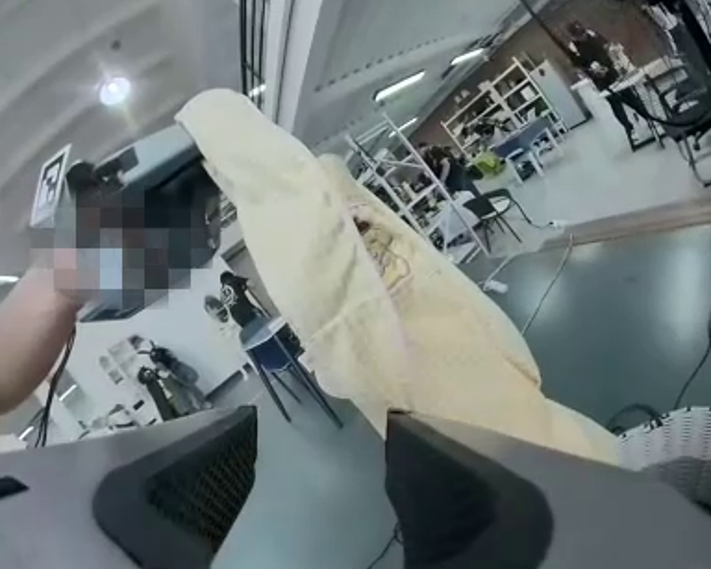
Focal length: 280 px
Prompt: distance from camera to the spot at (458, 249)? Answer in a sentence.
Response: The distance between the lens and the spot at (458, 249) is 3.30m.

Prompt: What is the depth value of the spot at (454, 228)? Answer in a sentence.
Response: The estimated depth of the spot at (454, 228) from the camera is 3.29m.

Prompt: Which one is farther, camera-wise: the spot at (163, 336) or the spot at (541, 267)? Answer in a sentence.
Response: In terms of distance to the camera, between the spot at (163, 336) and the spot at (541, 267) the larger belongs to the spot at (163, 336).

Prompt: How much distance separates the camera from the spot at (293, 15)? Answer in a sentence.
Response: The spot at (293, 15) sits 1.66m from the camera.

